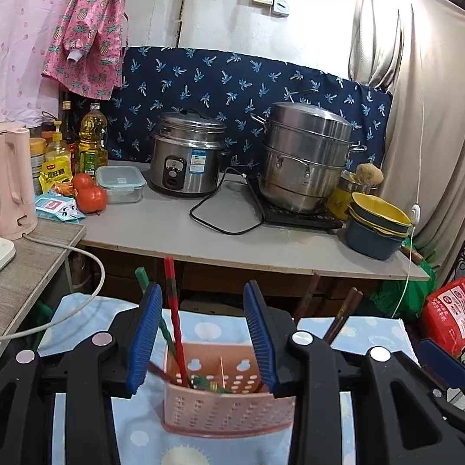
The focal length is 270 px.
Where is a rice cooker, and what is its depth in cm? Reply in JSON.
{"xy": [190, 148], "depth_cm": 79.6}
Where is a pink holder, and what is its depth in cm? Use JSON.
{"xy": [240, 413], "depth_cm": 23.2}
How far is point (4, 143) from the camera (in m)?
0.40
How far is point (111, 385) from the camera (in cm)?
6.2
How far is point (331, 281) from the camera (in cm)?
79.7
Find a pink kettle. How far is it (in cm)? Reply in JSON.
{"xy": [2, 147], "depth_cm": 39.6}
